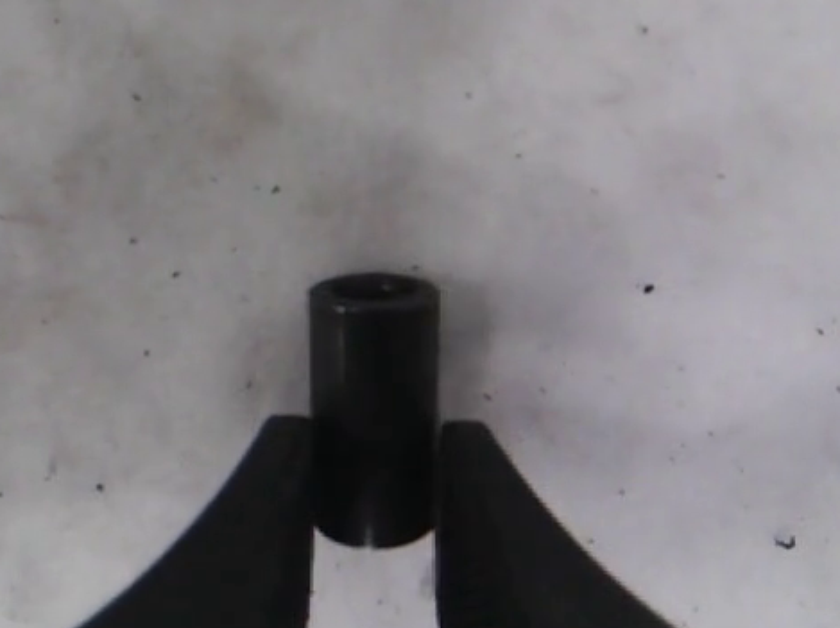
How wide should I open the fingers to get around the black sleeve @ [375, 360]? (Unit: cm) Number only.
1.7

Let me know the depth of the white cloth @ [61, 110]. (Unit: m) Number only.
0.123

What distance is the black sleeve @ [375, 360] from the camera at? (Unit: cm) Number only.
11.1

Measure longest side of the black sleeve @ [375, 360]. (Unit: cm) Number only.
3.6

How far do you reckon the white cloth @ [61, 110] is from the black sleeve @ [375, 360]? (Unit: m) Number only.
0.056

